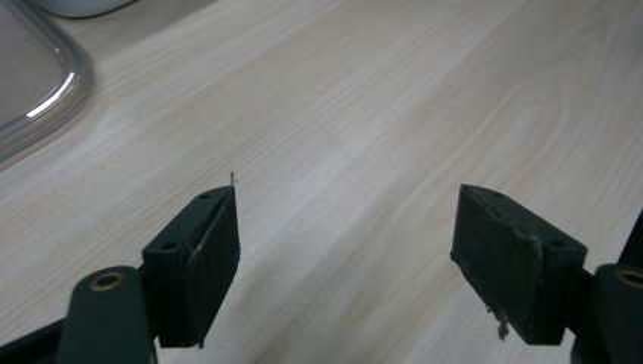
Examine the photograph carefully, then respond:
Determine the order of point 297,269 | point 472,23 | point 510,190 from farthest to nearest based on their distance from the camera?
point 472,23, point 510,190, point 297,269

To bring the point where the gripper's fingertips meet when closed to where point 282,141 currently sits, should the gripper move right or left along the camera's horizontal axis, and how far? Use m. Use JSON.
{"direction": "left", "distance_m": 0.028}

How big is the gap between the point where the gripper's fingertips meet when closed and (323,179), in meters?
0.03

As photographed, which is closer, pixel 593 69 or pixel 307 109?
pixel 307 109

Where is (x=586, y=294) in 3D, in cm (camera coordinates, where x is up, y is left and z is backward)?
(-2.2, -5.2, -6.4)

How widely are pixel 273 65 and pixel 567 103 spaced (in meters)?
0.16

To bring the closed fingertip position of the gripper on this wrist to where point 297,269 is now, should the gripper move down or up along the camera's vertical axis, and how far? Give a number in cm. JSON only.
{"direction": "down", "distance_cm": 2.6}

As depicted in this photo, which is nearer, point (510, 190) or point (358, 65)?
point (510, 190)

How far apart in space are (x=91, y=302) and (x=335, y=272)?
0.274ft

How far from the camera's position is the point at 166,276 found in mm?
64

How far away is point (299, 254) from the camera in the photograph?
12.8cm

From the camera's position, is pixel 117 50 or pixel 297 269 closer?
pixel 297 269

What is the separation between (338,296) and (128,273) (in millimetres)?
76

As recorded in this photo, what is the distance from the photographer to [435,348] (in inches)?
4.54

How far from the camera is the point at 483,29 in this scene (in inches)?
7.95

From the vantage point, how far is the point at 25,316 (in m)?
0.11

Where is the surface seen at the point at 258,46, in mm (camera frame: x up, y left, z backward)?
(76, 35, -182)

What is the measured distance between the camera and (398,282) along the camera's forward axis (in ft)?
0.41

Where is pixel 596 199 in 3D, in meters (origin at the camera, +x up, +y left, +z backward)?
(-0.008, -0.125, -0.149)

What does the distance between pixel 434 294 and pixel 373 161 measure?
0.06 metres

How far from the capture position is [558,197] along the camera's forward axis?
5.83 inches

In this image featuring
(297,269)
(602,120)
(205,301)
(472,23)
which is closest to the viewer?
(205,301)

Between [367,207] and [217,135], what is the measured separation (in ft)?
0.25

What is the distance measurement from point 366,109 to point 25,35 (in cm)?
18.1

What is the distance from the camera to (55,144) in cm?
14.4

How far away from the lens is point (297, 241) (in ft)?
0.43

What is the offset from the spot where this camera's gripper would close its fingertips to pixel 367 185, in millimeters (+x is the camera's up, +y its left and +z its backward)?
(6, -11, -31)
